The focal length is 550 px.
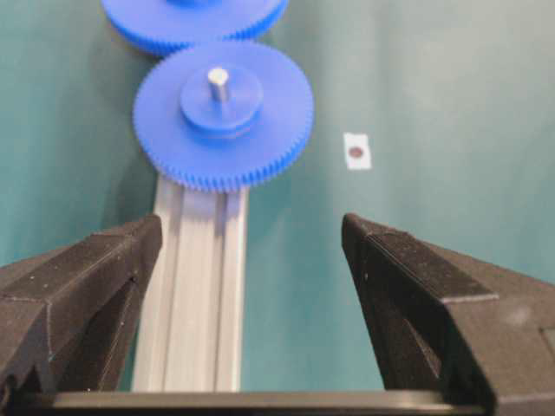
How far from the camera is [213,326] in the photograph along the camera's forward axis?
33.9 cm

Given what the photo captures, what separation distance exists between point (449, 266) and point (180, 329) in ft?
0.812

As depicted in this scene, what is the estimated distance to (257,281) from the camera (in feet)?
1.215

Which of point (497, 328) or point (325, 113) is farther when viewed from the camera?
point (325, 113)

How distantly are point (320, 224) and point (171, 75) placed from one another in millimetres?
148

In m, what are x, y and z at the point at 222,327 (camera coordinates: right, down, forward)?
(-0.028, 0.075, 0.336)

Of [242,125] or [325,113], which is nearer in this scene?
[242,125]

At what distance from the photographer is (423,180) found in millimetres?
402

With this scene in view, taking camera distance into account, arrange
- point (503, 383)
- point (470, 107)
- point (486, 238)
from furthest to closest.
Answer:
point (470, 107) → point (486, 238) → point (503, 383)

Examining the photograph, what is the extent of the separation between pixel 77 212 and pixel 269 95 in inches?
6.37

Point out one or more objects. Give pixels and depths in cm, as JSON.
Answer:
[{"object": "small gear", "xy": [260, 121], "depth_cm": 36.5}, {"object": "shaft", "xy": [218, 82], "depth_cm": 34.8}]

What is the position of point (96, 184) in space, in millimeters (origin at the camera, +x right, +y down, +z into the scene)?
(-127, -15, 410)

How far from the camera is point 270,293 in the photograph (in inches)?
14.40

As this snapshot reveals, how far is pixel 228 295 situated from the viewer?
0.345 m

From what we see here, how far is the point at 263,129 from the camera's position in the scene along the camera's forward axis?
1.188 ft

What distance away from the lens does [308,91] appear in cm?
37.6

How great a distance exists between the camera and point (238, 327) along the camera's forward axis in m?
0.340

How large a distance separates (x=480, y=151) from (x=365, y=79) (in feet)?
0.354
